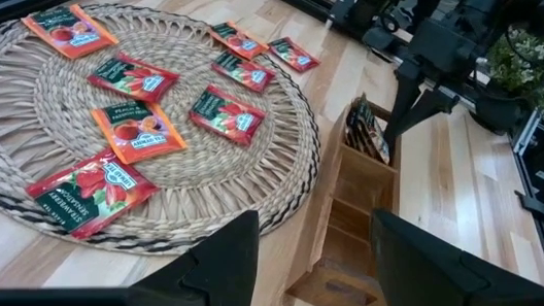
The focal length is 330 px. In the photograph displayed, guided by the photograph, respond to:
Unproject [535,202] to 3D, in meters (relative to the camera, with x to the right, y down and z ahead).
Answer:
(0.416, 0.078, 0.502)

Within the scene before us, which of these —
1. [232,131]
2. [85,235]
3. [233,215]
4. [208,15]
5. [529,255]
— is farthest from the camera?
[208,15]

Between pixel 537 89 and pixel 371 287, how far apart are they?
47.4 centimetres

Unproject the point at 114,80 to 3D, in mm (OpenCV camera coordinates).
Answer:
(-166, -76, 364)

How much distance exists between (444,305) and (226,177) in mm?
284

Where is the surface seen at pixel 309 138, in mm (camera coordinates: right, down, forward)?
(47, -18, 420)

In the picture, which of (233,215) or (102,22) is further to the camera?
(102,22)

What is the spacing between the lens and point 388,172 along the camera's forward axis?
1.211 feet

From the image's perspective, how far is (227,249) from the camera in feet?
0.248

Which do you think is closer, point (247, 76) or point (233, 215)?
point (233, 215)

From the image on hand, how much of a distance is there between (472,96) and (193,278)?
0.380m

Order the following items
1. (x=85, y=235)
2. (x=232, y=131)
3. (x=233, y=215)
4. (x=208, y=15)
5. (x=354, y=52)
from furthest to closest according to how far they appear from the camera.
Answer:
(x=354, y=52)
(x=208, y=15)
(x=232, y=131)
(x=233, y=215)
(x=85, y=235)

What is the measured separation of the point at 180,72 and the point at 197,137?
10.4 centimetres

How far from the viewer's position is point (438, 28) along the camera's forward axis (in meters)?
0.330

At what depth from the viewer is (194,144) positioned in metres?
0.350

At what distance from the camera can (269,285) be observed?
10.97 inches

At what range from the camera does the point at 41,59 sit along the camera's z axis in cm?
35.6

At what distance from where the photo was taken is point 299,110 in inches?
17.71

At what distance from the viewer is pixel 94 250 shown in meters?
0.251

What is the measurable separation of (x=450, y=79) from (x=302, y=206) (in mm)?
211

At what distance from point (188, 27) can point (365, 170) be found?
32.1 cm

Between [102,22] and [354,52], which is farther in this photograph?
[354,52]

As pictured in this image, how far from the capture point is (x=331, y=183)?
317 millimetres
